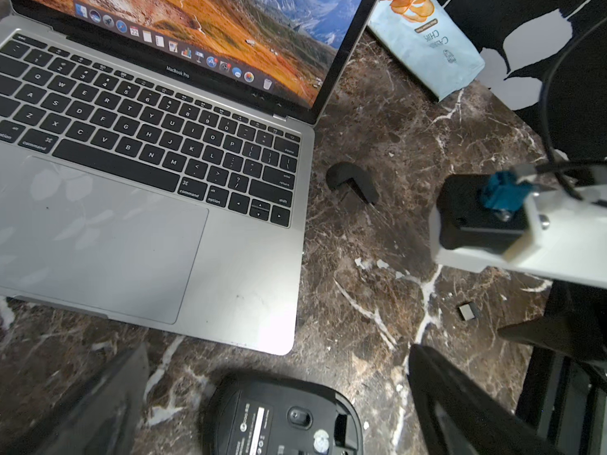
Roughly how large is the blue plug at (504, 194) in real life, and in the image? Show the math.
Physical span ≈ 1.6 cm
Edge pixels: (494, 212), (515, 176)
Span in pixels = √((515 - 494)² + (212 - 176)²) = 42 px
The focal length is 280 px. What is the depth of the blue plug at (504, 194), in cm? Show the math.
Distance from the camera = focal length × physical span / span in pixels = 280 × 1.6 / 42 = 10.7 cm
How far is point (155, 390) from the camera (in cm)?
17.4
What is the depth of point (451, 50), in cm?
46.9
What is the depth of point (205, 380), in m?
0.184
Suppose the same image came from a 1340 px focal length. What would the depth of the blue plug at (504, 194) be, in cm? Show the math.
Distance from the camera = focal length × physical span / span in pixels = 1340 × 1.6 / 42 = 51.0 cm
